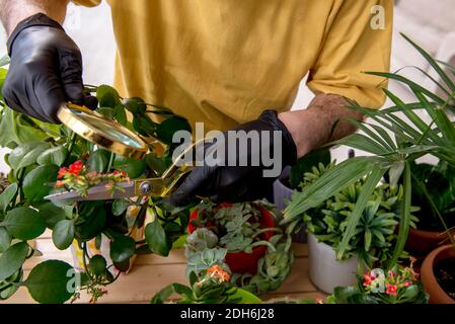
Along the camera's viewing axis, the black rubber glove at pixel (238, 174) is 87.4 centimetres out.
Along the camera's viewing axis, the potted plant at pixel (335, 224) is 92.1 centimetres out.
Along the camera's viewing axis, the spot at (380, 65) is 101.4 centimetres out.
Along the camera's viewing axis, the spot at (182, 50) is 102.4 centimetres out.
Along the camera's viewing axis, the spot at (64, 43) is 82.4 centimetres out.
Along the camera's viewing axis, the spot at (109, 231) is 84.5 centimetres out.
